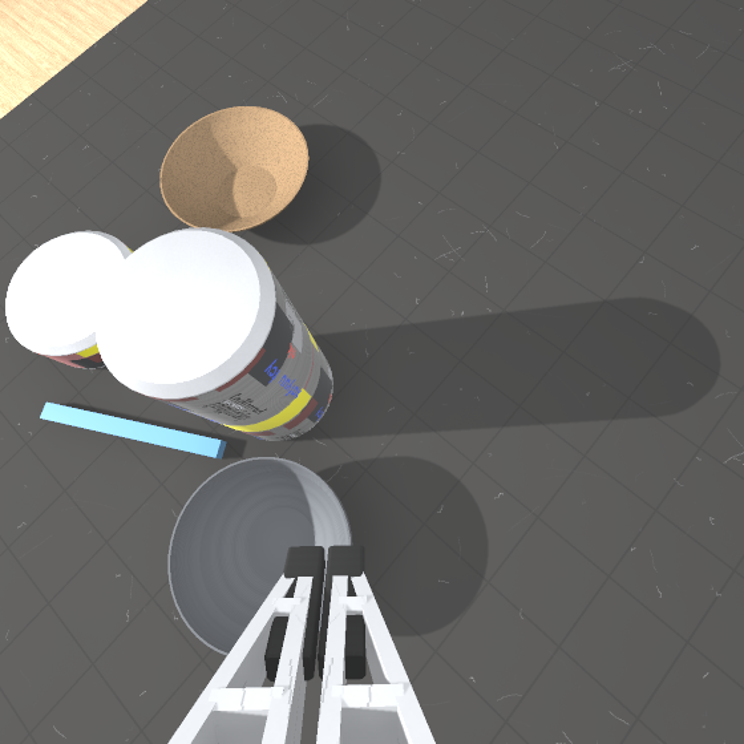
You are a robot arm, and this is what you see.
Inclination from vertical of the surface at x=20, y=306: 90 deg
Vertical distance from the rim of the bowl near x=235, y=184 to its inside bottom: 0.024 m
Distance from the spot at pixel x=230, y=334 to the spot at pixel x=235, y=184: 0.214 m
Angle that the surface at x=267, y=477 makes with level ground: 51 deg
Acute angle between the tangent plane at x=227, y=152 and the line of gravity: 54 deg
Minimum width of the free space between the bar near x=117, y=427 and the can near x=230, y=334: 0.013 m
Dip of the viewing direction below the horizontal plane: 73 deg
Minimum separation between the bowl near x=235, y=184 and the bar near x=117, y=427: 0.126 m
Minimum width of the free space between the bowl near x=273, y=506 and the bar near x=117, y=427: 0.025 m
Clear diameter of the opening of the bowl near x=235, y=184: 0.099 m
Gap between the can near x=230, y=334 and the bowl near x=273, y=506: 0.012 m
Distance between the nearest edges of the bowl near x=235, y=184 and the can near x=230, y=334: 0.067 m
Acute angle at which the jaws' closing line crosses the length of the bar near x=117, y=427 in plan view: 13 deg
